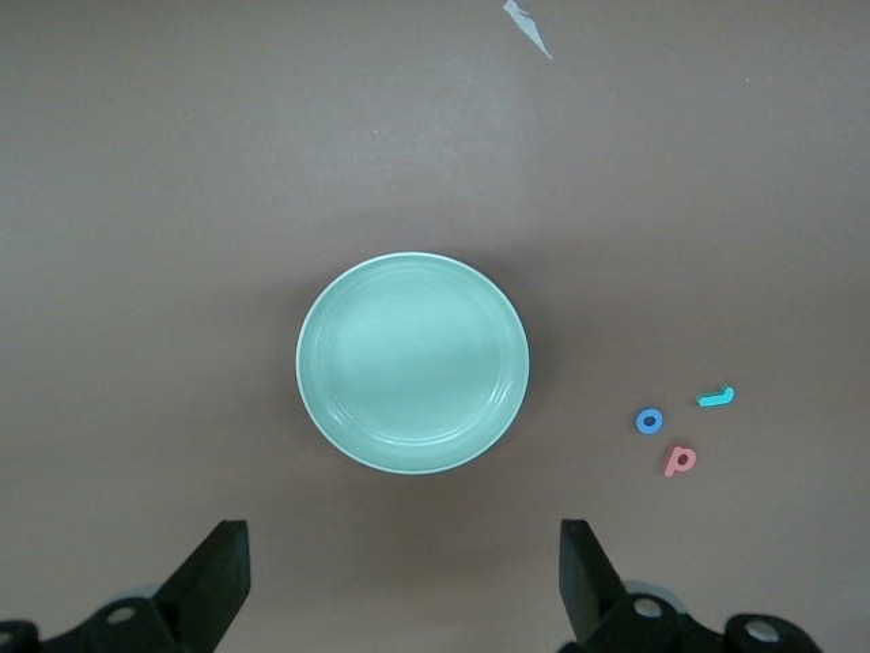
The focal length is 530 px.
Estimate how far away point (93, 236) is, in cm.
43.6
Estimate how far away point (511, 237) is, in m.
0.45
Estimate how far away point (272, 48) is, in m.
0.41
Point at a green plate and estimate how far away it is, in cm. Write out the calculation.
Pixel: (412, 353)
Edges: (297, 363), (528, 363)
Size in pixels = 528 - 297 = 231 px
Actual size ≈ 19.6 cm
Distance from the camera = focal length · actual size / size in pixels = 530 · 19.6 / 231 = 45.0 cm
